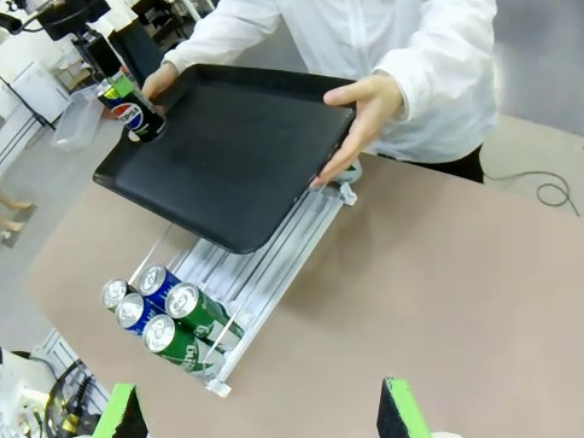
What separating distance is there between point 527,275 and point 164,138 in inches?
23.45

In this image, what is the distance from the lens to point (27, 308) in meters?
2.44

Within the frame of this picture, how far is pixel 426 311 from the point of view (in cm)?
56.2

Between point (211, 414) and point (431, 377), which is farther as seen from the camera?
point (211, 414)

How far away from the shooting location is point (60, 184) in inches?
121.89

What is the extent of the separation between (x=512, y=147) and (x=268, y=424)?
1647 mm

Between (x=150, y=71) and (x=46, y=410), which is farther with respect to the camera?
(x=150, y=71)

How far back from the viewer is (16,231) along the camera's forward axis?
2.99m

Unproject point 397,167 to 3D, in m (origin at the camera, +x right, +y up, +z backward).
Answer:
(0.177, 0.088, -0.717)

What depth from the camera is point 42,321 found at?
229.6cm

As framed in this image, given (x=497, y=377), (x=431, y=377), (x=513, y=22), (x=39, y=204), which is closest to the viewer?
(x=497, y=377)

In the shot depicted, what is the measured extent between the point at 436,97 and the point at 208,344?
449mm

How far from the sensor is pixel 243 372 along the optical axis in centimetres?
60.9

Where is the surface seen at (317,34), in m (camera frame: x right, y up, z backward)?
(0.047, 0.318, -0.710)

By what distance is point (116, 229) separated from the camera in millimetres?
919

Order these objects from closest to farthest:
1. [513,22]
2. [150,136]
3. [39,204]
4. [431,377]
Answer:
[431,377]
[150,136]
[513,22]
[39,204]

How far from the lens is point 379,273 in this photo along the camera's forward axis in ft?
2.04

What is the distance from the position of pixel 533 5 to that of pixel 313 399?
9.144 feet

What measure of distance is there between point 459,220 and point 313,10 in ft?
1.34

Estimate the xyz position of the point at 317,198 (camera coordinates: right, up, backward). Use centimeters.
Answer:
(4.4, 3.5, -73.6)

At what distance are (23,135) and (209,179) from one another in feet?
13.95

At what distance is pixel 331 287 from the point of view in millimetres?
638

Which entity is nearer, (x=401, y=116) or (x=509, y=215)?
(x=401, y=116)
